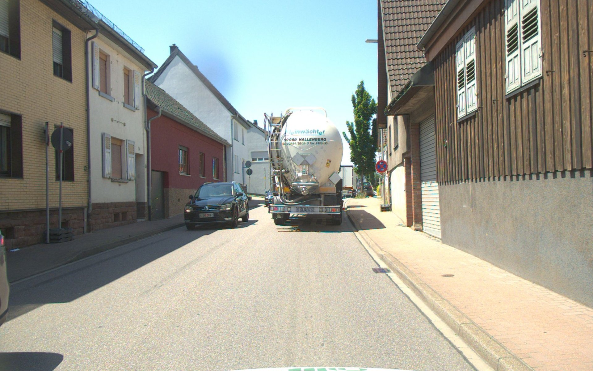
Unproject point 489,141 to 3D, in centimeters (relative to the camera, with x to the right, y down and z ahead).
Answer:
(305, -63, 809)

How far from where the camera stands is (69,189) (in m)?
14.2

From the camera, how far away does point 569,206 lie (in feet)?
18.6

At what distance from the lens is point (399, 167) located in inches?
723

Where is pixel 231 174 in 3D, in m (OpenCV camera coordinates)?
(-5.81, -0.64, 41.50)

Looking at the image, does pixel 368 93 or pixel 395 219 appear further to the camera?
pixel 368 93

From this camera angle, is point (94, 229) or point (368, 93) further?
point (368, 93)

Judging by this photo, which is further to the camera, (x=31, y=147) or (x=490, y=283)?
(x=31, y=147)

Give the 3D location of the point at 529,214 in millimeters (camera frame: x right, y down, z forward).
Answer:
(3089, 412, 6747)

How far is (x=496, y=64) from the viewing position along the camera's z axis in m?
7.70

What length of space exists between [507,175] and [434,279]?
5.95 ft

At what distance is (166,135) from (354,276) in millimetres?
17440

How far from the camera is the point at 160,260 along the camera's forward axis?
1023 cm

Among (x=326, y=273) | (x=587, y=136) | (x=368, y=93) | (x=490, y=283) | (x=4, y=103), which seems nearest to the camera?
(x=587, y=136)

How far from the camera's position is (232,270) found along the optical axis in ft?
28.9

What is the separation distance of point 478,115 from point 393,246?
4.03 meters

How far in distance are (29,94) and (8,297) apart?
9.51 m

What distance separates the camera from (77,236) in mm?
14370

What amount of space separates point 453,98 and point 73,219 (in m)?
10.9

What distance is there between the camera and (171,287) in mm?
7371

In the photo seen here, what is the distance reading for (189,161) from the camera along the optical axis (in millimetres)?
28218

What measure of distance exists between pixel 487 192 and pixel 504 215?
0.76m

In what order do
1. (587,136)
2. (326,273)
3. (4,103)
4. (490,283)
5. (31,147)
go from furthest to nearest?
(31,147), (4,103), (326,273), (490,283), (587,136)
